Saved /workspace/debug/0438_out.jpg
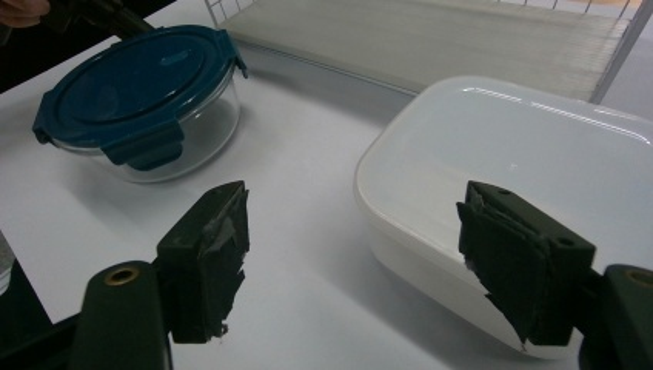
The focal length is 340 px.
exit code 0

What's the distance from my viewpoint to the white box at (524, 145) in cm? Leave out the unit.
19.0
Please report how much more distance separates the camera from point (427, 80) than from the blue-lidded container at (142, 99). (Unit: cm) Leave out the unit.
4.5
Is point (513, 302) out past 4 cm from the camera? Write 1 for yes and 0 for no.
1
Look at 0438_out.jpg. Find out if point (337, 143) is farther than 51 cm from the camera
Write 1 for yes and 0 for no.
0
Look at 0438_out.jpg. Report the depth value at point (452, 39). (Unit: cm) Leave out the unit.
31.0
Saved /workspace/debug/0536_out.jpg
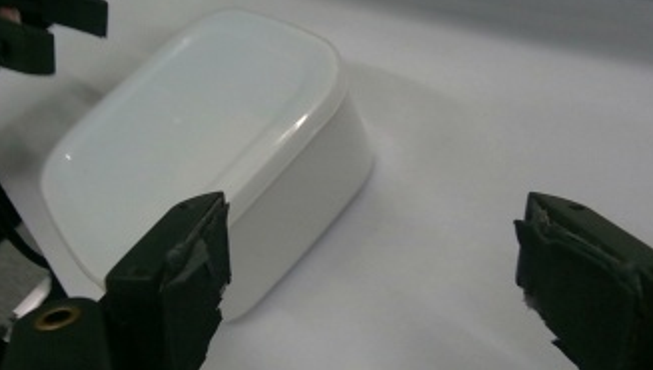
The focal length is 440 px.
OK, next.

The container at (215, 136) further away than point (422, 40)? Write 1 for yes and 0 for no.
0
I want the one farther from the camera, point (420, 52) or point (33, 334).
point (420, 52)
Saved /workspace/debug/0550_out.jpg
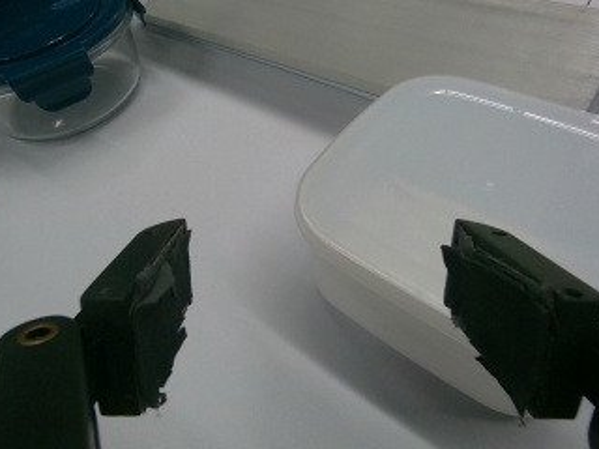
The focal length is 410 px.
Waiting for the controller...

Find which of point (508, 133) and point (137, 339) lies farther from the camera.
point (508, 133)
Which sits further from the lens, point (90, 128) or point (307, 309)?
point (90, 128)
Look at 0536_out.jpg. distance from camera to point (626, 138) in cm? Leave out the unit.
17.7
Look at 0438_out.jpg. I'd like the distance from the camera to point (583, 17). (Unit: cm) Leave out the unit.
29.7
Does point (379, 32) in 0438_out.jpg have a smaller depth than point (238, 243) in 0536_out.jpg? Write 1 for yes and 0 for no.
0
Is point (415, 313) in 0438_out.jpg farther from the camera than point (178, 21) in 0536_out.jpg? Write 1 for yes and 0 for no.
0
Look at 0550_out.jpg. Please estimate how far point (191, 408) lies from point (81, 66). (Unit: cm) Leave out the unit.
22.5
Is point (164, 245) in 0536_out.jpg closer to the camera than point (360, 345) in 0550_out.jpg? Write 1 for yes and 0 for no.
1
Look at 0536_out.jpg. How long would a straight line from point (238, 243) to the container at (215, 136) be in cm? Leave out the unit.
4.1
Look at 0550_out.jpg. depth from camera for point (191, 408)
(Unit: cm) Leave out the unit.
18.0
